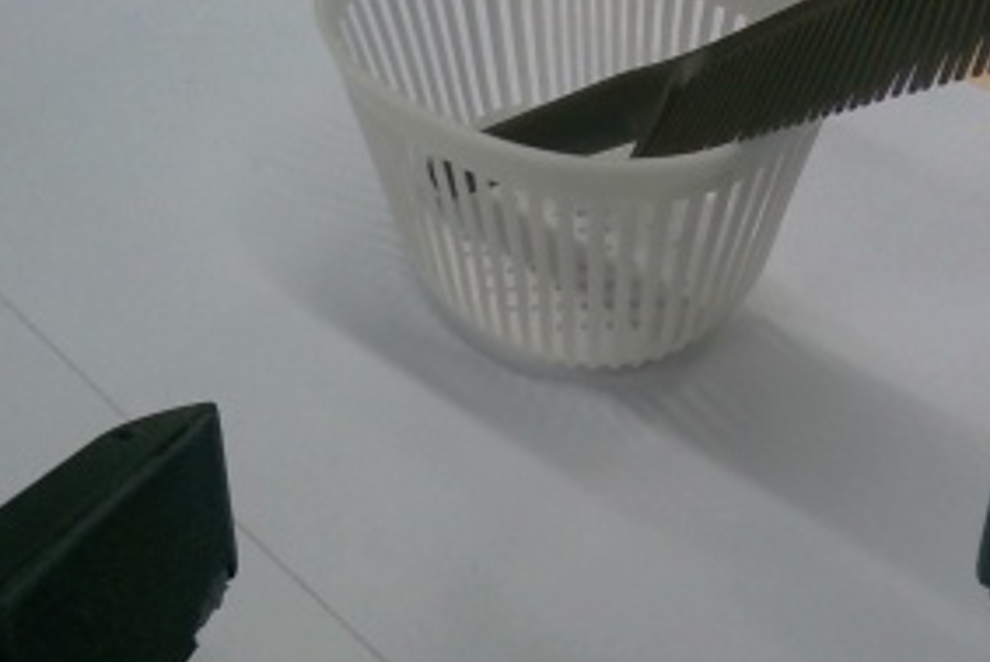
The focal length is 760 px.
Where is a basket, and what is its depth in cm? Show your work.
Pixel: (589, 257)
Edges: (379, 169), (799, 169)
Size in pixels = 799 - 379 = 420 px
Real size ≈ 11.0 cm
Distance = focal length * real size / size in pixels = 760 * 11.0 / 420 = 19.9 cm
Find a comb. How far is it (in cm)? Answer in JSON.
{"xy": [893, 33], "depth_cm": 14.5}
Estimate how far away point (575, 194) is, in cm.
16.6
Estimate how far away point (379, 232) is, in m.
0.280
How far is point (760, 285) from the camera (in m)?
0.255
